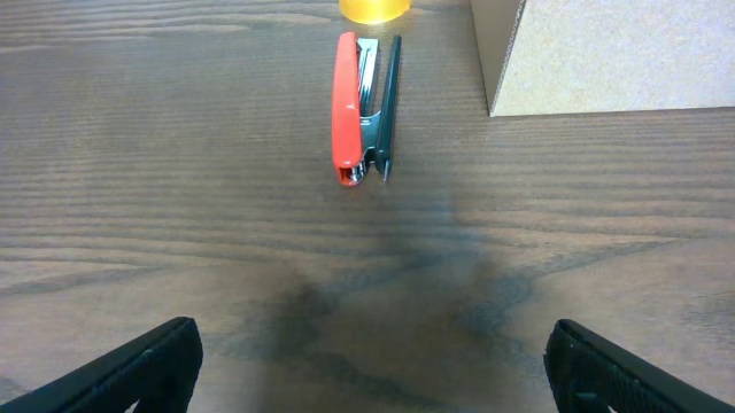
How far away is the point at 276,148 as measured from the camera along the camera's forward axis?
0.722 ft

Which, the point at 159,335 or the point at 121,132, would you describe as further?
the point at 121,132

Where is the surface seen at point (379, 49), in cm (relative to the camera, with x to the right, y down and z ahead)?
(0.6, -10.4, 24.5)

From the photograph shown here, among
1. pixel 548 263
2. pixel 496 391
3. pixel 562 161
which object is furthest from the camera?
pixel 562 161

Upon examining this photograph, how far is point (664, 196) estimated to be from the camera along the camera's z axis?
18.7 centimetres

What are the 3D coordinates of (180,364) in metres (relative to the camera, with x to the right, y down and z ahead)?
(-0.046, 0.038, 0.089)

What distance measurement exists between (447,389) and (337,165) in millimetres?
113

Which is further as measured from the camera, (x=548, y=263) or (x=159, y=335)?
(x=548, y=263)

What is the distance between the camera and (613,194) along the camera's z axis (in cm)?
19.0

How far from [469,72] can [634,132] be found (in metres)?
0.099

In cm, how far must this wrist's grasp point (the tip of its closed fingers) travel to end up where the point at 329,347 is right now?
8.0

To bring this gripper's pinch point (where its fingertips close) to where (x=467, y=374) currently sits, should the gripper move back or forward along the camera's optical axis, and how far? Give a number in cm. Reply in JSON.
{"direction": "forward", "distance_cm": 6.3}

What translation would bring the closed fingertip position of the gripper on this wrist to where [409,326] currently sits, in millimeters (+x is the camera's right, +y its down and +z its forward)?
(19, 20, 74)

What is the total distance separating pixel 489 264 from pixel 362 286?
0.062m

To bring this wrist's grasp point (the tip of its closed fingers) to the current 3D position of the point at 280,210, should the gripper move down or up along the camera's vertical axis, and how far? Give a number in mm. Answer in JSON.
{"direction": "up", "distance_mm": 32}

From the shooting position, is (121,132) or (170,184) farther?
(121,132)

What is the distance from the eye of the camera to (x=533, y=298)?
0.557ft

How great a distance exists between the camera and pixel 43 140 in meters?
0.238

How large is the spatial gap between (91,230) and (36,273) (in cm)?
3.3

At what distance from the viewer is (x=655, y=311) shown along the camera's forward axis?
0.163 metres

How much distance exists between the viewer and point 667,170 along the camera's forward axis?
0.194m

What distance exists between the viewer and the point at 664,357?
155 millimetres

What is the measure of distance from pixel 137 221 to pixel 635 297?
254 millimetres

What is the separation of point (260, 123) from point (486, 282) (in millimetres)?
160

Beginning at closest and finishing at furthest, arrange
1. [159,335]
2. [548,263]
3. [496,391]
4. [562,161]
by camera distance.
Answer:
[159,335] → [496,391] → [548,263] → [562,161]

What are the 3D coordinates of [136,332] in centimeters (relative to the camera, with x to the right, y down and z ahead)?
(-11.3, 6.0, 17.8)

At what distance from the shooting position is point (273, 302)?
0.587 ft
